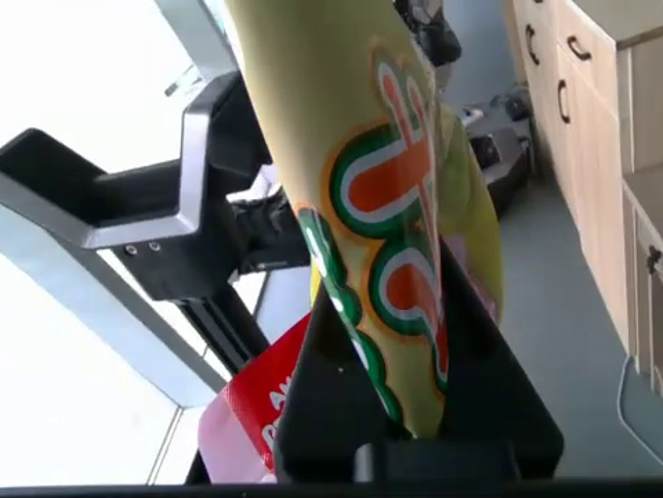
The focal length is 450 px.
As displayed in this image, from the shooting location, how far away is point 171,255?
10.92 inches

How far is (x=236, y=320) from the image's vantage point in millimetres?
318

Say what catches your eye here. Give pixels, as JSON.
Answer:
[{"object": "snack packet", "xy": [379, 180]}]

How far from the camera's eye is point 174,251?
0.275 m

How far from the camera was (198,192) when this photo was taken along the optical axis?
0.786 feet

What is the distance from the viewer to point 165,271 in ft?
0.941

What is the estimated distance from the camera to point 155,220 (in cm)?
26.4
